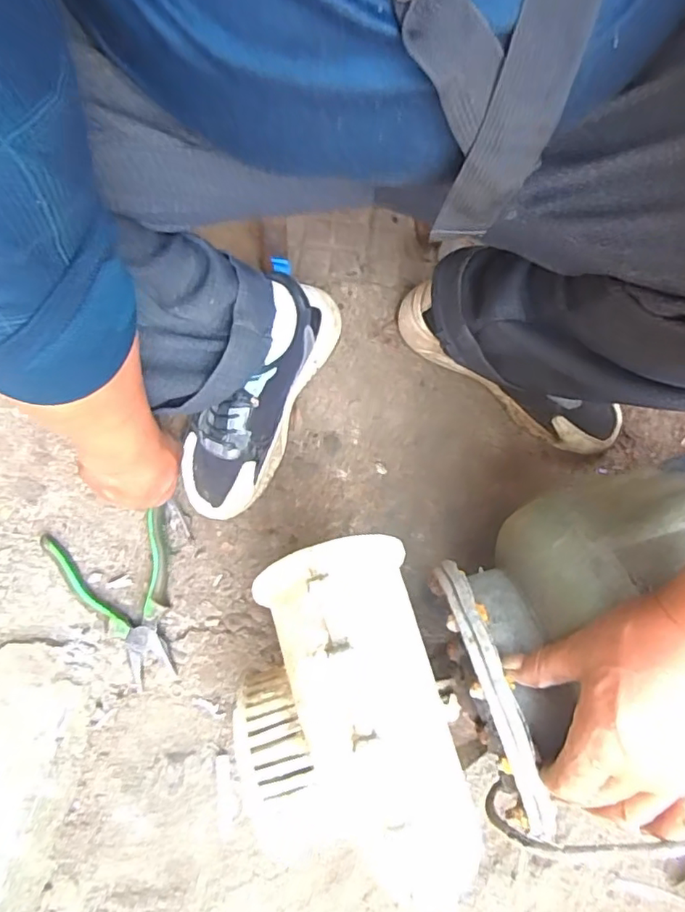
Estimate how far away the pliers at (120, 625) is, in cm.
58.4
